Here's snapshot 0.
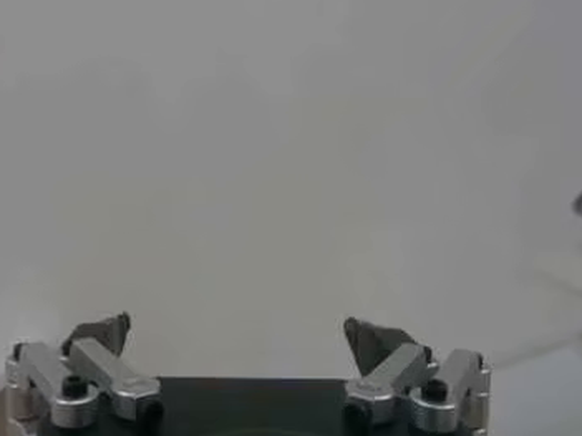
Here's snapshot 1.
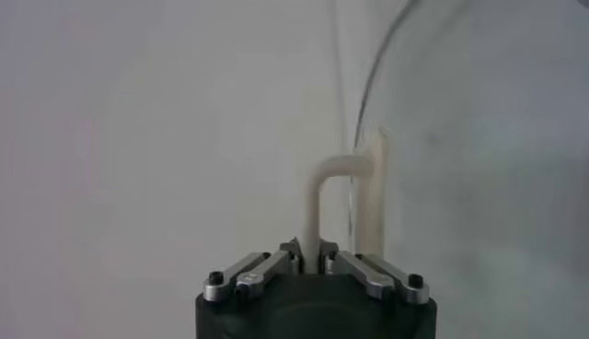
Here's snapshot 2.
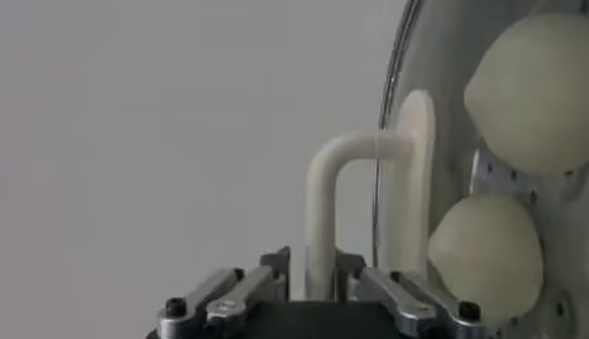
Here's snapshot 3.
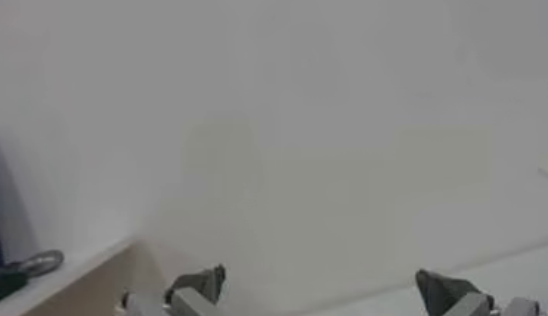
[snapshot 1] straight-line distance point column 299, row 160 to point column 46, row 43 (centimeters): 45.1
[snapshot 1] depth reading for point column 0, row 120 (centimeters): 47.8
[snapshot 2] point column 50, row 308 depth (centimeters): 50.2
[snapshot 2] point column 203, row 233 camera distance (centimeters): 51.2
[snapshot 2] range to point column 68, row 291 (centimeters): 50.2
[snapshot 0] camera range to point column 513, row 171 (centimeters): 69.8
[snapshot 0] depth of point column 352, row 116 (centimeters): 69.9
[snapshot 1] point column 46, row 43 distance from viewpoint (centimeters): 48.6
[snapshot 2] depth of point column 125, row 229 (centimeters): 50.5
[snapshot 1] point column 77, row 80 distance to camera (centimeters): 48.9
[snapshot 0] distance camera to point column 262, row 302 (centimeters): 71.9
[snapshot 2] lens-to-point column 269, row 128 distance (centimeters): 51.6
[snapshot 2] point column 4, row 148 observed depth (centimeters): 49.5
